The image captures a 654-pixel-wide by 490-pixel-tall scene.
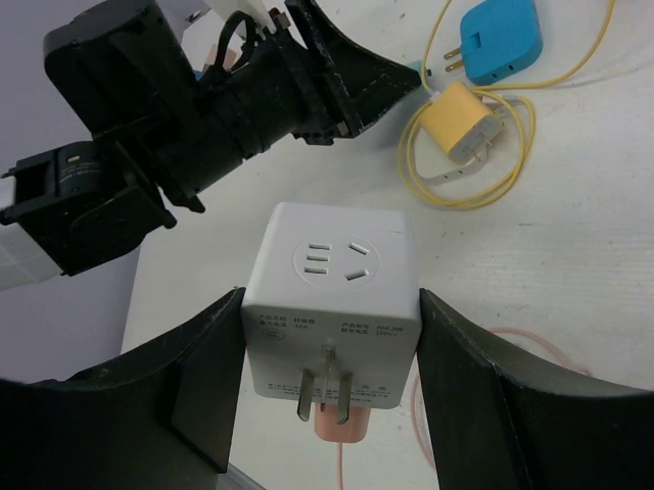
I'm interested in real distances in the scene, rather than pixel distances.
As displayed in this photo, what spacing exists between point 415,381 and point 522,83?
0.241m

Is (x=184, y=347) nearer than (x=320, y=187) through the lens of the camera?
Yes

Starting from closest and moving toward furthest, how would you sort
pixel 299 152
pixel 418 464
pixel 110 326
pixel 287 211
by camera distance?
1. pixel 287 211
2. pixel 418 464
3. pixel 299 152
4. pixel 110 326

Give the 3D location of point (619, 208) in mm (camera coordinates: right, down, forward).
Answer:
(173, -26, 241)

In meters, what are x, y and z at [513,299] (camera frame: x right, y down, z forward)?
(0.122, 0.033, 0.275)

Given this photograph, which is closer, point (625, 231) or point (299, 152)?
point (625, 231)

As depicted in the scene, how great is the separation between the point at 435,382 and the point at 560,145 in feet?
0.753

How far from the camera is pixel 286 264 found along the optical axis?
0.139 metres

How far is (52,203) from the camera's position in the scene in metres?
0.230

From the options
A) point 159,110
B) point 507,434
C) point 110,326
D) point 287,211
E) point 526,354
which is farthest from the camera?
point 110,326

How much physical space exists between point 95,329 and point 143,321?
0.389 feet

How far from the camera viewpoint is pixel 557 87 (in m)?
0.280

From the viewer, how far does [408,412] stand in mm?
314

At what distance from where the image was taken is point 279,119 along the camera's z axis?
280 millimetres

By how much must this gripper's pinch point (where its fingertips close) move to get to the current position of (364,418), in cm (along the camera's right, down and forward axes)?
(1.5, 5.8, 3.3)

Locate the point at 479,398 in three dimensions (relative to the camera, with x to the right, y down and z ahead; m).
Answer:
(0.028, 0.029, 0.078)

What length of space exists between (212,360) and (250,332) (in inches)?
1.18

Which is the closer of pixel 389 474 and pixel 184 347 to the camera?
pixel 184 347

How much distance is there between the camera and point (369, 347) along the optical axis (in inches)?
5.30

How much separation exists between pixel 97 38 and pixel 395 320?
0.654ft

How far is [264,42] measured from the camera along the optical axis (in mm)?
271

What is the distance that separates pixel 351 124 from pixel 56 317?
2.200 ft

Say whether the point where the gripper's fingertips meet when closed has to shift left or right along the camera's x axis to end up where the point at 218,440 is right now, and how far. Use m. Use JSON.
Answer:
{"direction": "left", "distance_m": 0.031}

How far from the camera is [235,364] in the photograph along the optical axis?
12.7 cm

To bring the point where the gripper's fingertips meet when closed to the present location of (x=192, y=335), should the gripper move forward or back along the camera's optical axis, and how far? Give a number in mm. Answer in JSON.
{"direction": "back", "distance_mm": 50}

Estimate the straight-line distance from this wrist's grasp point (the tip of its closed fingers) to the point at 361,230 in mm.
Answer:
29

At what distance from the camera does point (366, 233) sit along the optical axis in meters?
0.154
